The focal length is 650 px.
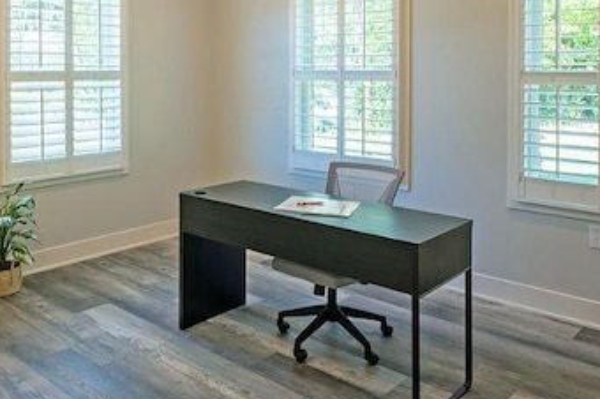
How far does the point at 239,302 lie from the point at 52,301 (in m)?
1.22

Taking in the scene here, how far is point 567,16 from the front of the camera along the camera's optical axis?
3770 mm

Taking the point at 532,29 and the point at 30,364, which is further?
the point at 532,29

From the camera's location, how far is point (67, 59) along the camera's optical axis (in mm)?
4710

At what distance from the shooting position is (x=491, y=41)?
4.10 meters

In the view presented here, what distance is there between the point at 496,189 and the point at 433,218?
129cm

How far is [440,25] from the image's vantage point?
4.32 m

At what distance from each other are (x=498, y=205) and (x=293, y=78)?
1.91 meters

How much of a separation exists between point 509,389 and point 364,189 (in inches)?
51.1

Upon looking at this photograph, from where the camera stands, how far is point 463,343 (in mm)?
3601

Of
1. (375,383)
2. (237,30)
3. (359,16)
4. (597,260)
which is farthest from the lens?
(237,30)

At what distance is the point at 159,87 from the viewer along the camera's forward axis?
5.46m

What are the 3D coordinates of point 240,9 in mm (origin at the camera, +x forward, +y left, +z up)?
(5572, 513, 1633)

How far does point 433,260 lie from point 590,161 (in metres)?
1.57

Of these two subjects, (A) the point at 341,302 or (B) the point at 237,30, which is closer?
(A) the point at 341,302

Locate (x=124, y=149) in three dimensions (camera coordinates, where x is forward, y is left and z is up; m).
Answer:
(5.22, 1.43, 0.41)

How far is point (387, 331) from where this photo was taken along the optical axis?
3.68 m

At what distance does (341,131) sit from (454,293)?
143cm

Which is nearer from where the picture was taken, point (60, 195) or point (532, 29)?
point (532, 29)

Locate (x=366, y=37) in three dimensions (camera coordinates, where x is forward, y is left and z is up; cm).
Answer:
(465, -47, 115)

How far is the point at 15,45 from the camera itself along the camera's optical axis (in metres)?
4.41

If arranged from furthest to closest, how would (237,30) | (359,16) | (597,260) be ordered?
(237,30), (359,16), (597,260)

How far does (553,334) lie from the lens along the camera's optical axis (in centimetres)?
376
